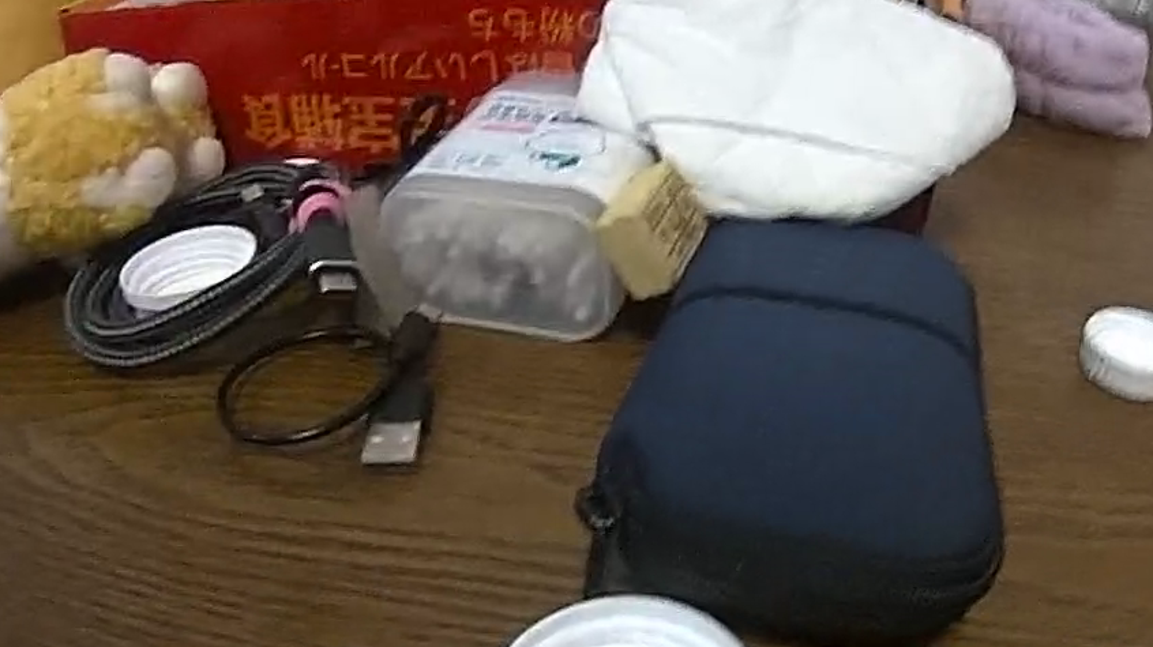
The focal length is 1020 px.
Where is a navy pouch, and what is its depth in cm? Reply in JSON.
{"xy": [797, 478], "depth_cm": 16.3}
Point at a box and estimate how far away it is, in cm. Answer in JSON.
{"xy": [344, 79], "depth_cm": 31.7}
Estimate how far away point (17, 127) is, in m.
0.24
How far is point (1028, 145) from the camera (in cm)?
37.9
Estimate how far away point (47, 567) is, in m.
0.19
